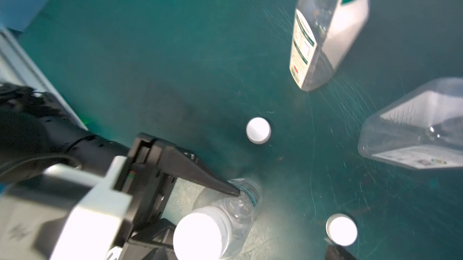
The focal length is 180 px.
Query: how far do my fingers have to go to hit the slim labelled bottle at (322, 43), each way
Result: 3.2 inches right, 3.9 inches up, 6.5 inches forward
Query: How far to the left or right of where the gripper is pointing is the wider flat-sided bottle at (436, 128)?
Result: 6.6 inches right
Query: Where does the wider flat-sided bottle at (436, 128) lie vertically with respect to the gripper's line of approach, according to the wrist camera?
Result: 1.4 inches up
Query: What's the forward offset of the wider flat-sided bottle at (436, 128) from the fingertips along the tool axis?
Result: Roughly 3.6 inches
